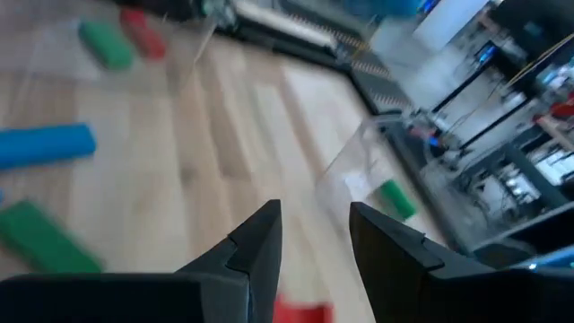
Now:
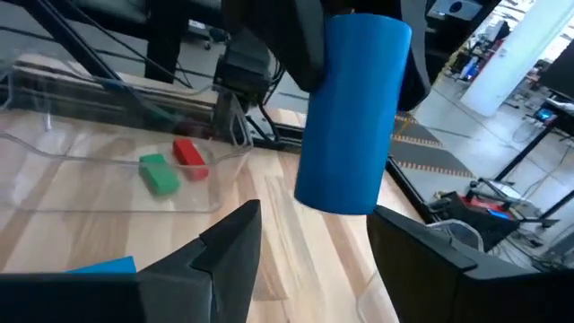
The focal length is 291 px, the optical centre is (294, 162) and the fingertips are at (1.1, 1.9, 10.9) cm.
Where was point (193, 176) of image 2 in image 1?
[147, 52]
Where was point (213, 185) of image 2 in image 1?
[170, 65]
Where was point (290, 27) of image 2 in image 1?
out of view
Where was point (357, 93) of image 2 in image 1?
out of view
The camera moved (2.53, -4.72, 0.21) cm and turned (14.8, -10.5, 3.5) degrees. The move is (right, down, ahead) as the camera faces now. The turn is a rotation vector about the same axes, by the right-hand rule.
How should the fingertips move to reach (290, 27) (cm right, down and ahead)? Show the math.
Match in image 1: out of view, so can't triangulate
Depth by eye ~ 9.9 cm
Right of the camera = (x - centre x) * depth / focal length = (290 - 294) * 9.9 / 291 = -0.1 cm
Down from the camera = (y - centre y) * depth / focal length = (27 - 162) * 9.9 / 291 = -4.6 cm
From the fingertips = (right, down, depth) - fingertips = (-0.1, -4.6, 9.9) - (1.1, 1.9, 10.9) = (-1.2, -6.5, -1.0) cm
Between the fingers? no
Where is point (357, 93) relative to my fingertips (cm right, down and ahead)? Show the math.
Match in image 1: out of view, so can't triangulate
Depth by eye ~ 9.0 cm
Right of the camera = (x - centre x) * depth / focal length = (357 - 294) * 9.0 / 291 = 1.9 cm
Down from the camera = (y - centre y) * depth / focal length = (93 - 162) * 9.0 / 291 = -2.1 cm
From the fingertips = (right, down, depth) - fingertips = (1.9, -2.1, 9.0) - (1.1, 1.9, 10.9) = (0.8, -4.0, -1.9) cm
Between the fingers? no
